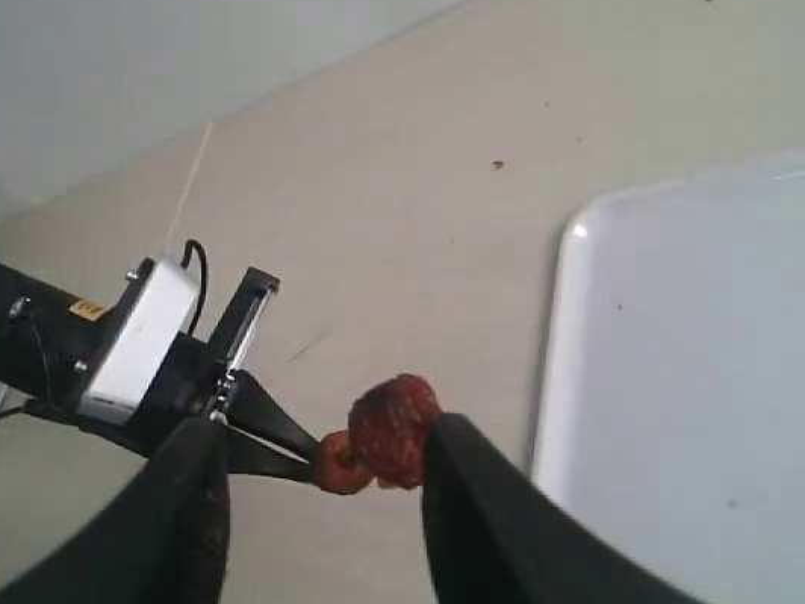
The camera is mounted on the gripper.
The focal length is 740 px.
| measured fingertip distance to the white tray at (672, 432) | 33.9 cm |
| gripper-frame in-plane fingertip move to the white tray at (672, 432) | right by 18.9 cm and down by 14.9 cm |
